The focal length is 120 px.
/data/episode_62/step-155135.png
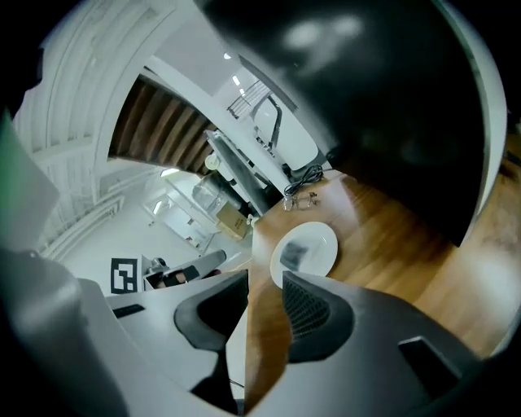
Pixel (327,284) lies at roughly 2.7 inches from the camera.
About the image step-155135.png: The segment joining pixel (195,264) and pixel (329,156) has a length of 16.2 inches.
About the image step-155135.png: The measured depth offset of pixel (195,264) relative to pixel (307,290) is 4.4 inches.
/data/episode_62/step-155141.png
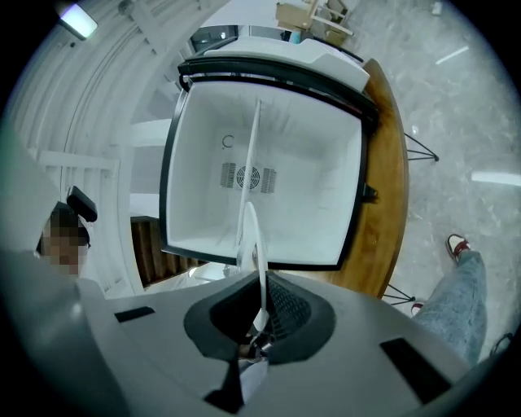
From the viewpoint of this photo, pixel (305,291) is 2.5 inches away.
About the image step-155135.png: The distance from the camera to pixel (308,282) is 3.0 inches.
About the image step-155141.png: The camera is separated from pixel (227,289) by 2.6 inches.
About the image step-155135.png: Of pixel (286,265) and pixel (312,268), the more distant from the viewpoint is pixel (286,265).
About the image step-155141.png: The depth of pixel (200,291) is 2.4 inches.
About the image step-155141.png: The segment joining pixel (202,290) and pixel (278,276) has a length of 2.1 inches.
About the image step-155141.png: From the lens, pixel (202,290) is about 2.5 inches away.
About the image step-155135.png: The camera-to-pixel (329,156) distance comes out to 12.3 inches.
